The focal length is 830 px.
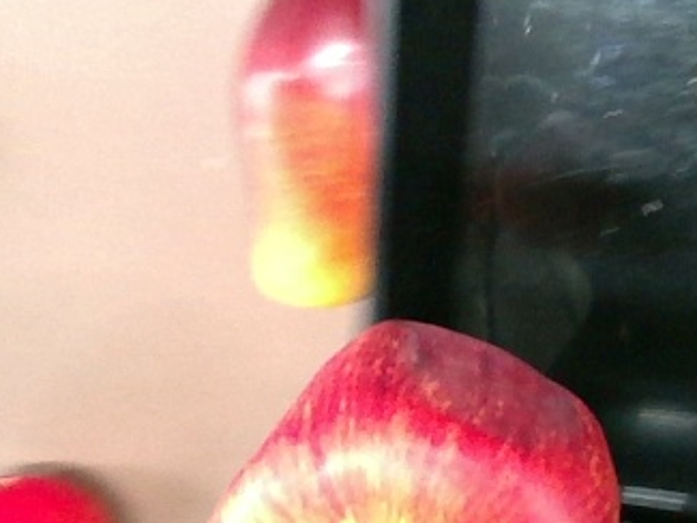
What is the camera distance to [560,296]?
0.30 metres

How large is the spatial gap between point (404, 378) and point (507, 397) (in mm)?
17

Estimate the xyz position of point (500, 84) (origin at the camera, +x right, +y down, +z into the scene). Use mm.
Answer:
(53, -61, 283)

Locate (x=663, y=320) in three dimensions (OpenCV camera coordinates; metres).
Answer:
(0.114, 0.022, 0.288)

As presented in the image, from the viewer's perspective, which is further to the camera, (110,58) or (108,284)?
(108,284)

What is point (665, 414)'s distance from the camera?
0.30 meters

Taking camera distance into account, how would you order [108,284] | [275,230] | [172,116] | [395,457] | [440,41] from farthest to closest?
[108,284] → [172,116] → [275,230] → [440,41] → [395,457]

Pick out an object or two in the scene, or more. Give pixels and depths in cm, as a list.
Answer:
- black box (427, 46): 22.9 cm

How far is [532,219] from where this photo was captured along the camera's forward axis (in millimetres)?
292

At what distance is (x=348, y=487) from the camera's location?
119 millimetres

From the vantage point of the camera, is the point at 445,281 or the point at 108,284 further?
the point at 108,284

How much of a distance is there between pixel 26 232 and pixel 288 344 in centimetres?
11.6

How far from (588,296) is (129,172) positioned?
0.18 meters

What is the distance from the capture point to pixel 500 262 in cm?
30.0

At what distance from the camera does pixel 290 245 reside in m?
0.27

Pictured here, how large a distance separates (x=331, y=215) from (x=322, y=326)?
7.9 cm

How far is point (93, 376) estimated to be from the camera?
0.37m

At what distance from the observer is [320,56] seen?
24.5 centimetres
